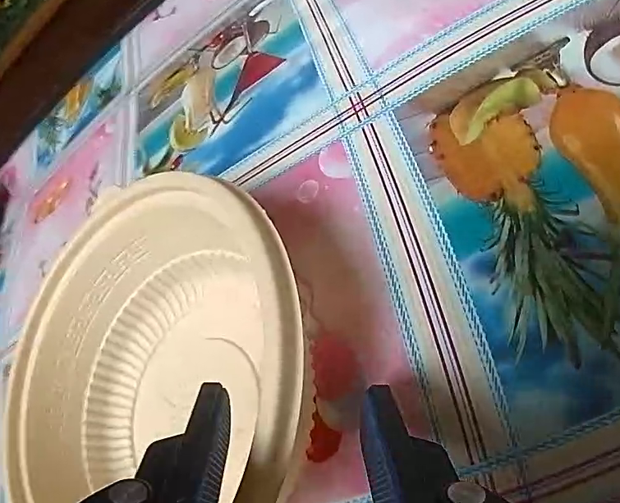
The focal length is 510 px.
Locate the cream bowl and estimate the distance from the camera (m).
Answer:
(148, 384), 0.189 m

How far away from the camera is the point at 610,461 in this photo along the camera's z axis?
96 millimetres

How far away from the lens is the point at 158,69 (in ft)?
1.017

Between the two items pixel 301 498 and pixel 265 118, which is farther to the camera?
pixel 265 118

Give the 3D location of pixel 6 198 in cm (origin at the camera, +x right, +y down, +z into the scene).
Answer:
(-28.3, -5.3, 41.2)

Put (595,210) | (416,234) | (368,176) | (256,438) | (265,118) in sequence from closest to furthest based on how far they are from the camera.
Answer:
(256,438)
(595,210)
(416,234)
(368,176)
(265,118)

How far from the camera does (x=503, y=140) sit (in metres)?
0.149

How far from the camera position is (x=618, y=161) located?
0.124 metres

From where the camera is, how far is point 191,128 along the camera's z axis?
25.6cm

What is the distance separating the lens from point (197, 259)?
0.587ft

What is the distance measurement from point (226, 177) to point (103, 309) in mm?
78

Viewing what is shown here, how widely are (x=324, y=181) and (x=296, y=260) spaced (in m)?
0.032

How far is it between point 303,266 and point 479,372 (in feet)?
0.239

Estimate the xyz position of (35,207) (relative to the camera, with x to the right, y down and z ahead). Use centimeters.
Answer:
(-21.3, -3.7, 35.3)

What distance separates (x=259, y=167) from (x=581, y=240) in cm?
13.1

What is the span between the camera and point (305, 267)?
17.3 centimetres

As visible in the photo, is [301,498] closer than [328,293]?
Yes

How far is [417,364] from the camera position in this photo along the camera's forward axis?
5.34 inches
